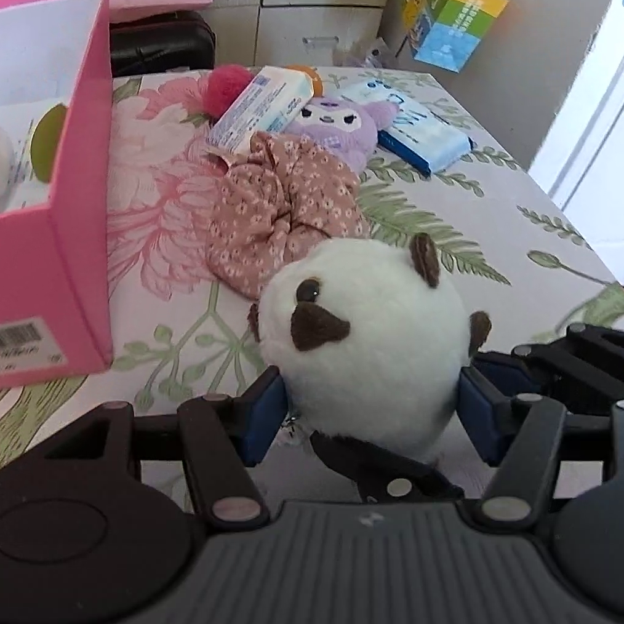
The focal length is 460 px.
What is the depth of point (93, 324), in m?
0.170
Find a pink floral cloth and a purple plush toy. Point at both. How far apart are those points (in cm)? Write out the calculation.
Pink floral cloth: at (289, 196), depth ~ 26.2 cm
Purple plush toy: at (340, 126), depth ~ 31.4 cm
Difference in the image plane ~ 6.4 cm
Depth difference = 31.4 - 26.2 = 5.2 cm
Total distance = sqrt(difference in the image plane**2 + depth difference**2) = sqrt(6.4**2 + 5.2**2) = 8.2 cm
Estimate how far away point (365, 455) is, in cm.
12.9
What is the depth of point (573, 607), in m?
0.039
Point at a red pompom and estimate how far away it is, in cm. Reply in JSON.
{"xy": [228, 79], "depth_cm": 32.6}
